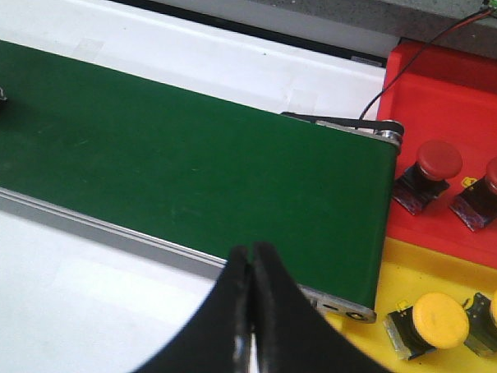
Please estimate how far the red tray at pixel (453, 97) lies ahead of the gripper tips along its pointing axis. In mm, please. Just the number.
381
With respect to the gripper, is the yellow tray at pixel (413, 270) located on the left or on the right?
right
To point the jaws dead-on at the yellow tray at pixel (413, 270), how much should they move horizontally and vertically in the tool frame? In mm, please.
right: 146; down: 148
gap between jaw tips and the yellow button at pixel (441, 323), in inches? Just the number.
8.7
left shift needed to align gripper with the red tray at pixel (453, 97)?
No.
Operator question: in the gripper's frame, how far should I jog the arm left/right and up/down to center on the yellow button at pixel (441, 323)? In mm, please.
right: 129; down: 128
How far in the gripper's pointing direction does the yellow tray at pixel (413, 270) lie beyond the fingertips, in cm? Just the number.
21.8
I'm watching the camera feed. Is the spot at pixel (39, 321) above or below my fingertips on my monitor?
Below.
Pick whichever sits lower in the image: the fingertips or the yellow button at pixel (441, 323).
The yellow button at pixel (441, 323).
